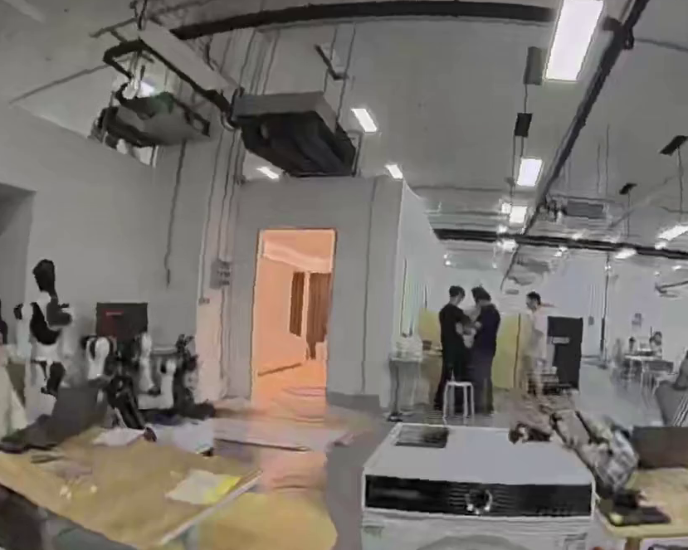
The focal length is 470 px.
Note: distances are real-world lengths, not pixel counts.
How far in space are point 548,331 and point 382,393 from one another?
2891 millimetres

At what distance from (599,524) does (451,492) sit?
1.274 ft

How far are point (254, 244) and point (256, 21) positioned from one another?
3252 mm

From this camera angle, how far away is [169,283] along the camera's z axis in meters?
6.04

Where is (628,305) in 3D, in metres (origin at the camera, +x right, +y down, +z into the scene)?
(4.662, 0.400, 6.805)

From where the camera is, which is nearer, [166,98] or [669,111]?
[166,98]

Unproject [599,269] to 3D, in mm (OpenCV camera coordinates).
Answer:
(4197, -202, 7066)

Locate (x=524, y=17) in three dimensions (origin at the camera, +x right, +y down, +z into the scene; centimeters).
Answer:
(122.1, -207.1, 321.5)

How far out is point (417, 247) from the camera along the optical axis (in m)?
7.16

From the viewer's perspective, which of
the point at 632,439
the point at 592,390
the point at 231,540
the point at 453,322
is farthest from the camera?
the point at 592,390

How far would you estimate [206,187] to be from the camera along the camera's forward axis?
6.14m

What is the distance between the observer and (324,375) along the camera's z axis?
20.923 ft

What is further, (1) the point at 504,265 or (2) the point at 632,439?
(1) the point at 504,265

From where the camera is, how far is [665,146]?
7362 millimetres

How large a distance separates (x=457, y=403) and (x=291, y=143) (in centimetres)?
376.7

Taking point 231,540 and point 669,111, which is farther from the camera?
point 669,111

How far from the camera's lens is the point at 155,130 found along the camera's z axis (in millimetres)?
5657

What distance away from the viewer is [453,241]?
783.3 cm

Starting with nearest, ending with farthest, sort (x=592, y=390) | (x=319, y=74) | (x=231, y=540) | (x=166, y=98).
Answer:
(x=231, y=540) → (x=166, y=98) → (x=592, y=390) → (x=319, y=74)

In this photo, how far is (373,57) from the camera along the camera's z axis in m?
6.79

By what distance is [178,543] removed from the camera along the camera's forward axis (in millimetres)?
1456

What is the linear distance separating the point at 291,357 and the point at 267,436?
7.134 feet

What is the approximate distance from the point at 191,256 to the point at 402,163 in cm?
407.7
